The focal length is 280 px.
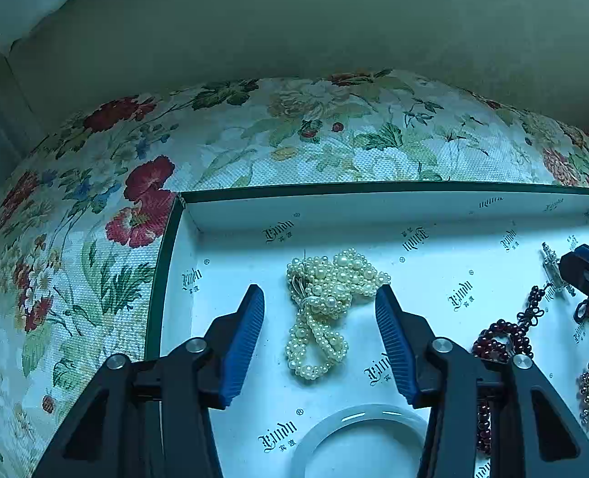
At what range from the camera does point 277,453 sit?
10.1 cm

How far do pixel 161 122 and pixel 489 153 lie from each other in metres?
0.32

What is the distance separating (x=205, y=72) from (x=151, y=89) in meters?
0.08

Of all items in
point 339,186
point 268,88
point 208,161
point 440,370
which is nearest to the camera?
point 440,370

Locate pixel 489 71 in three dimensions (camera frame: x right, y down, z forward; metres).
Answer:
(0.262, -0.227, 0.261)

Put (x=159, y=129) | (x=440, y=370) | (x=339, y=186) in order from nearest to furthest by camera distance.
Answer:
(x=440, y=370) < (x=339, y=186) < (x=159, y=129)

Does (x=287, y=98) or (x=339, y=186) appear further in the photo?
(x=287, y=98)

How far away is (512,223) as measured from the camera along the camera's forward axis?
15.0cm

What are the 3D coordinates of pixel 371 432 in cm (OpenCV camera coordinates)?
(3.3, 9.0, 10.3)

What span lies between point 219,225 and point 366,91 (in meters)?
0.19

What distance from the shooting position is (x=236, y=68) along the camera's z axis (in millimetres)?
276

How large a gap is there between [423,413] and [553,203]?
17.0cm

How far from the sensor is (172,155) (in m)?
0.22

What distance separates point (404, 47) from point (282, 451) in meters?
0.38

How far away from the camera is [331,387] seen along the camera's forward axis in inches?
4.57

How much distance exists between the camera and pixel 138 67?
10.34 inches

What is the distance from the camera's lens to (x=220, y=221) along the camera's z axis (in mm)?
146

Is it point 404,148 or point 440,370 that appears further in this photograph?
point 404,148

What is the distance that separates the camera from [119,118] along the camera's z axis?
0.864 ft

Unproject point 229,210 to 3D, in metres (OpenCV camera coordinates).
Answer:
(-0.033, -0.014, 0.139)

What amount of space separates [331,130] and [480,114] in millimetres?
165

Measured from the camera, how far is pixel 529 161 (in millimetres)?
199
